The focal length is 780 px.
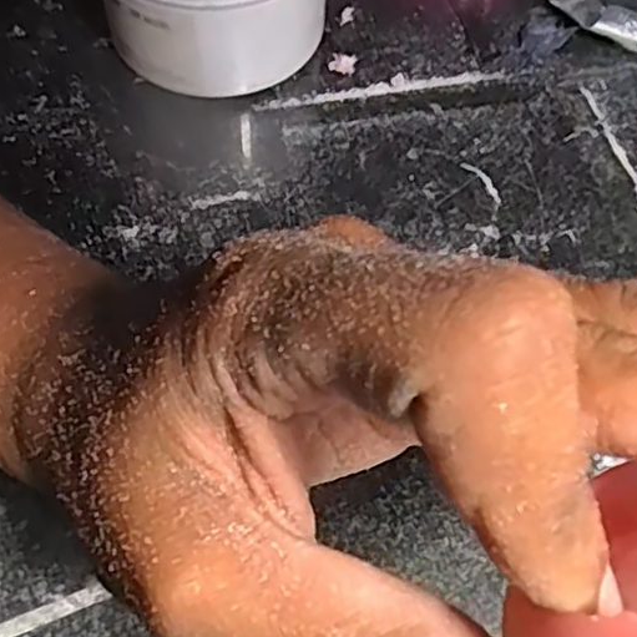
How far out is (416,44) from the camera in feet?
1.066

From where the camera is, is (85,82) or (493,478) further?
(85,82)

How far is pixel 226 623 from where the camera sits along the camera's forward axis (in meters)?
0.118

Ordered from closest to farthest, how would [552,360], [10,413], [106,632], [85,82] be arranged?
[552,360] < [10,413] < [106,632] < [85,82]

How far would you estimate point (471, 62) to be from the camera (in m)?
0.322

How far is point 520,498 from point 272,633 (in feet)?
0.160

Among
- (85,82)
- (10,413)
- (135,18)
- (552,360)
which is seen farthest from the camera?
(85,82)

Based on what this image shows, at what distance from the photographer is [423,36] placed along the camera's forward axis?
32.8 cm

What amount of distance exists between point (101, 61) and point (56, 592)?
0.679 feet

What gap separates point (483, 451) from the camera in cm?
8.4

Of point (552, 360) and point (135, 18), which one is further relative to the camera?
point (135, 18)

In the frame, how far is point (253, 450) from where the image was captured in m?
0.119

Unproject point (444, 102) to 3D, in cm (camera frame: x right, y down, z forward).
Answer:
(5.1, -8.8, 31.1)

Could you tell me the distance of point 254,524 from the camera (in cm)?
12.2

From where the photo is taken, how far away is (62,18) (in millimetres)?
326

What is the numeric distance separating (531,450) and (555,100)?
0.857ft

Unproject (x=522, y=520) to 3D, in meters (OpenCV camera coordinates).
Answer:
(0.023, 0.023, 0.089)

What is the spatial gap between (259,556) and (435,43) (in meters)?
0.264

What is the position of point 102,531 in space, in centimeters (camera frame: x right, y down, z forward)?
(-3.6, 3.6, 13.3)

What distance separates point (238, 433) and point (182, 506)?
17 millimetres

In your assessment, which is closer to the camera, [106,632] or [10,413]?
[10,413]

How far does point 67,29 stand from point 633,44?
0.240 metres

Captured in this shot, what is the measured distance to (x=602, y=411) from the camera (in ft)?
0.329
